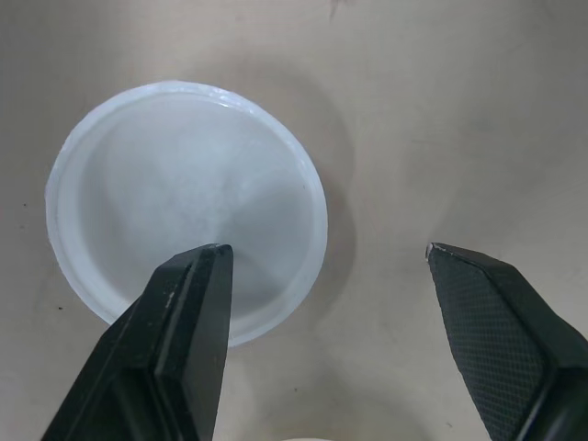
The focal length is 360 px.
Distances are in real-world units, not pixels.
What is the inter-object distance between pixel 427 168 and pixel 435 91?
0.87 inches

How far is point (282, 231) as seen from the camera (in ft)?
0.344

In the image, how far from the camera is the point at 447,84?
0.103 metres

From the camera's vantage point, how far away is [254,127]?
3.52 inches

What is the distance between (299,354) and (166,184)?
0.213 ft

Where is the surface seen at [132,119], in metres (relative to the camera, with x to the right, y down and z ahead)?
(-0.039, -0.024, 0.086)

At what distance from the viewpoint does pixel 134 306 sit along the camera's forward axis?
0.066m

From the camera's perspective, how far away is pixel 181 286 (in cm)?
6.8

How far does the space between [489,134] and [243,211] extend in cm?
7.5

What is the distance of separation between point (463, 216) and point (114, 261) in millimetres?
100

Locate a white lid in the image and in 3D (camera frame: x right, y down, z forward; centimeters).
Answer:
(185, 193), at (-3.1, -0.8, 10.1)

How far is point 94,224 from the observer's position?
9.1cm

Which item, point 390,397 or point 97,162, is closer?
point 97,162

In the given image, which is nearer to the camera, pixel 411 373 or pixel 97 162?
pixel 97 162

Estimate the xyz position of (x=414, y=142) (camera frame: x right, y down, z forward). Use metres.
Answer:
(0.035, -0.023, 0.104)

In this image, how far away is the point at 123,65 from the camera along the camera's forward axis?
9.9cm

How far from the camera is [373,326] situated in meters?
0.111
